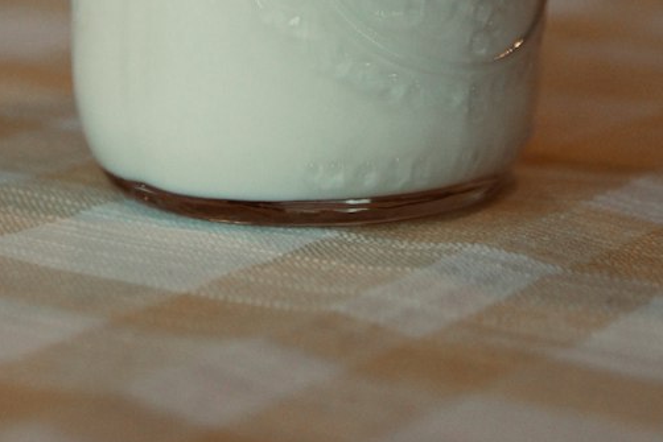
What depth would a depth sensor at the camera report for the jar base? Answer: ~41 centimeters
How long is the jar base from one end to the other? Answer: ~5 centimeters
